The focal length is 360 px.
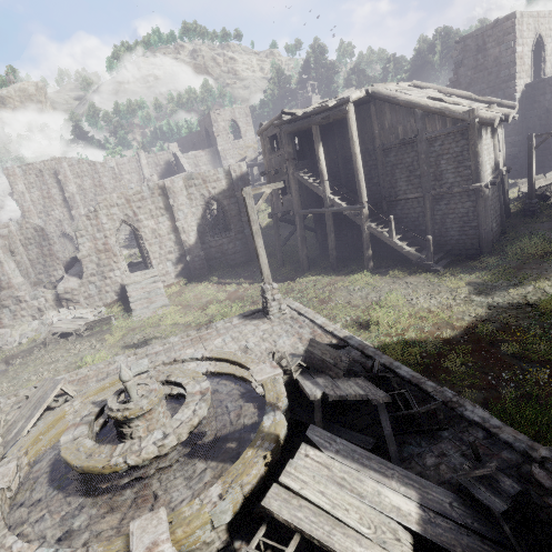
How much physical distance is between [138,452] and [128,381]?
4.98ft

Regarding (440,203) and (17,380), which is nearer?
(17,380)

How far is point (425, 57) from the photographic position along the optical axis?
6853 cm

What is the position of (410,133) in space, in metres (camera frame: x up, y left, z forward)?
(7.44, -6.99, 19.50)

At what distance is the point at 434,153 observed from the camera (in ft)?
62.4

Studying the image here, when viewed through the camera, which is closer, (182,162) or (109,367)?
(109,367)

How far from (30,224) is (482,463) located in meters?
37.0

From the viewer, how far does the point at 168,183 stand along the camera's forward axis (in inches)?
1000

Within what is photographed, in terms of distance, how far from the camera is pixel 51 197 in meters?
39.8

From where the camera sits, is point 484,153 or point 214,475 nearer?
point 214,475

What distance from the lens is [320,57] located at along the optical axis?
6820 centimetres

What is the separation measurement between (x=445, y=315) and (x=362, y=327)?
303cm

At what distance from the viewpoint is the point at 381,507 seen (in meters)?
4.81

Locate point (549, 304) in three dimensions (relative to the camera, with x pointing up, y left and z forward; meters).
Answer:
(-1.03, -9.44, 12.96)

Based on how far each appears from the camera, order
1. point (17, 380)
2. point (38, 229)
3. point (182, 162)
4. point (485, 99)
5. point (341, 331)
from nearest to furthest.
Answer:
point (341, 331) < point (17, 380) < point (485, 99) < point (38, 229) < point (182, 162)

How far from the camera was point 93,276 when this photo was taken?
24838 millimetres

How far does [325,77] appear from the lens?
72770mm

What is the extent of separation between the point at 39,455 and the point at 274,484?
18.6 ft

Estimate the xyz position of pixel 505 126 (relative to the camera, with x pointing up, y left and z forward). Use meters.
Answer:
(11.12, -17.01, 28.11)

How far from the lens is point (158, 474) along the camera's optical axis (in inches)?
242

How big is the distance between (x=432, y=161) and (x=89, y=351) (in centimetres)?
2051

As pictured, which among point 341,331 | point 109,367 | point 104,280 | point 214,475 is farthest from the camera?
point 104,280

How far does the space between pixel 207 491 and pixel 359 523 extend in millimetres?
2251
